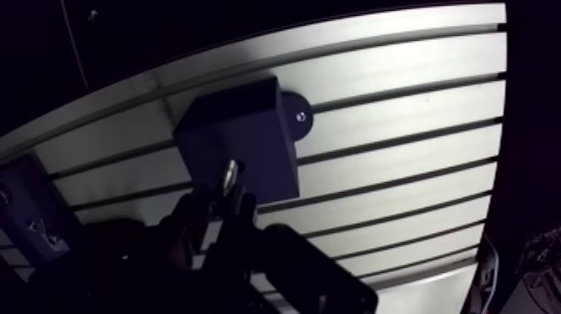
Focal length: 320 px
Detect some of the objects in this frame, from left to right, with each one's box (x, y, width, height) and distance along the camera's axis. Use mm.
- dark blue box: [0, 156, 81, 111], 345 mm
- white slatted panel: [35, 33, 471, 140], 261 mm
- white slatted panel: [55, 81, 449, 124], 285 mm
- dark blue box: [174, 78, 125, 126], 209 mm
- white slatted panel: [251, 225, 232, 66], 382 mm

